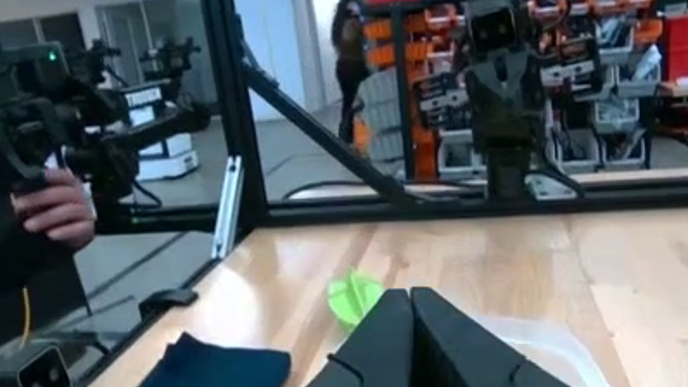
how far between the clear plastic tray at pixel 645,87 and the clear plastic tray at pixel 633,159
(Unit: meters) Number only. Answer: 0.321
